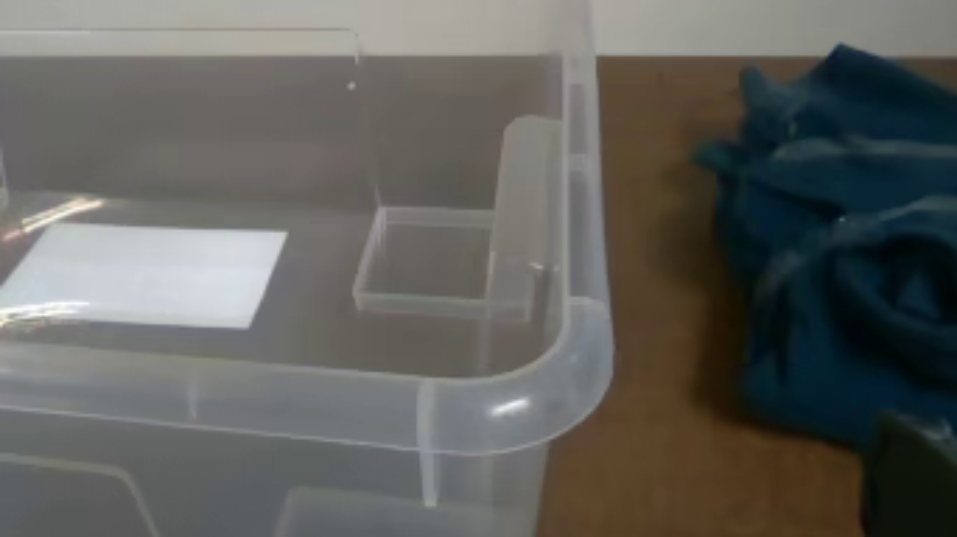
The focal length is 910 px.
Say left or right: where is the gripper relative to the blue garment at (x=952, y=306) in the picture?
left

Getting the container at (x=113, y=216) to the blue garment at (x=952, y=306) means moving it which way on screen, right or left?
right

From what you can see on screen, is the blue garment at (x=952, y=306) up or down from the container at (x=113, y=216)?
down

which direction in depth does the container at (x=113, y=216) travel to get to the blue garment at (x=952, y=306): farther from the camera or closer to it?
closer

